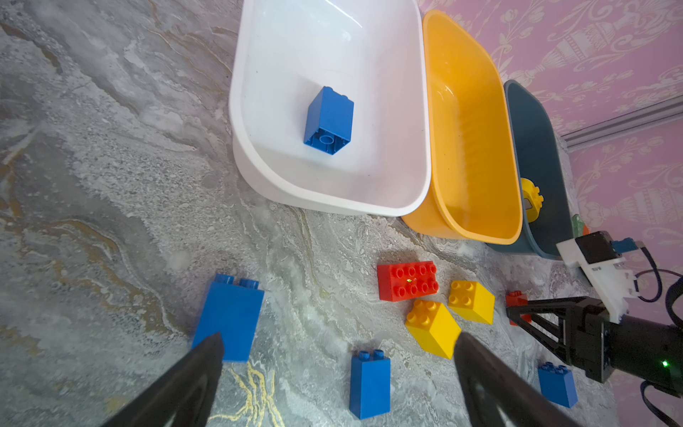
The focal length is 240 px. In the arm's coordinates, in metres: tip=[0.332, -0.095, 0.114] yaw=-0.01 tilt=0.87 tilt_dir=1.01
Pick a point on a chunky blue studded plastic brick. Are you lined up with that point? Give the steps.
Chunky blue studded plastic brick: pixel (231, 312)
Spot straight below the gripper: (263, 313)
Gap right in the image ≈ -0.027 m
Gap up in the image ≈ 0.007 m
Image right, in the arm's axes = (cos(yaw), sin(yaw)) = (cos(-0.01), sin(-0.01)) = (1.000, -0.010)
Image up, in the arm's axes = (-sin(yaw), cos(yaw)) = (0.010, 1.000)
Move = gap right * image right + gap up * image up = -0.027 * (1.000, -0.010) + 0.007 * (0.010, 1.000) = (-0.027, 0.007) m
Target = tip + move = (0.332, -0.095) + (-0.027, 0.007) = (0.305, -0.088) m
Length of the move = sqrt((-0.027)^2 + 0.007^2) = 0.028 m
Lined up (within 0.02 m)? 0.028 >= 0.02, so no
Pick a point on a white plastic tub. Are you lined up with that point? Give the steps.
White plastic tub: pixel (345, 45)
Spot straight below the gripper: (263, 313)
Gap right in the image ≈ 0.070 m
Gap up in the image ≈ 0.260 m
Image right, in the arm's axes = (cos(yaw), sin(yaw)) = (cos(-0.01), sin(-0.01)) = (1.000, -0.010)
Image up, in the arm's axes = (-sin(yaw), cos(yaw)) = (0.010, 1.000)
Move = gap right * image right + gap up * image up = 0.070 * (1.000, -0.010) + 0.260 * (0.010, 1.000) = (0.073, 0.259) m
Target = tip + move = (0.332, -0.095) + (0.073, 0.259) = (0.405, 0.164) m
Length of the move = sqrt(0.073^2 + 0.259^2) = 0.269 m
Lined up (within 0.02 m)? 0.269 >= 0.02, so no
